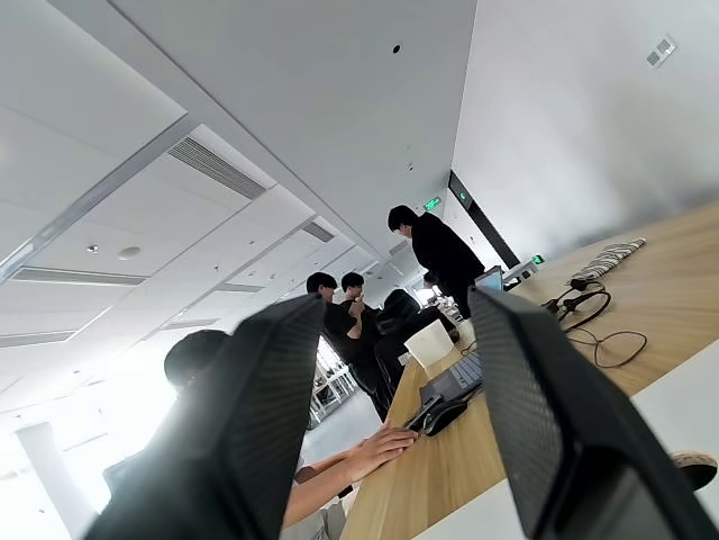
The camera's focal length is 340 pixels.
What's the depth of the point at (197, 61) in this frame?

132 centimetres

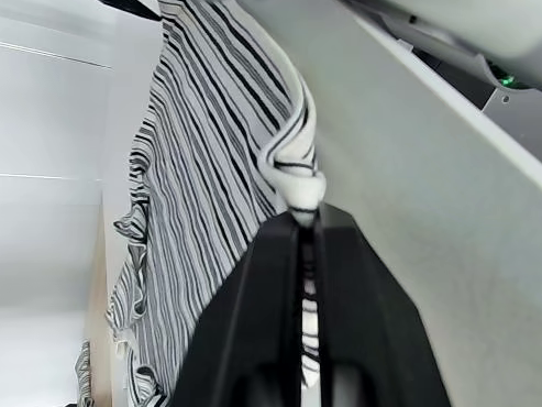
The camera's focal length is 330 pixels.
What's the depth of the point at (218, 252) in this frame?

16 centimetres

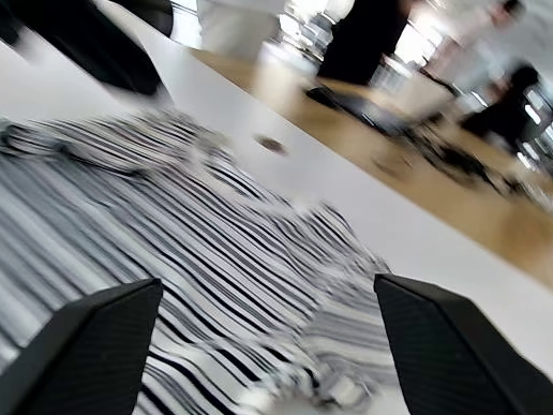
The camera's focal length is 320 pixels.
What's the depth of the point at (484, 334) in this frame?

6 centimetres

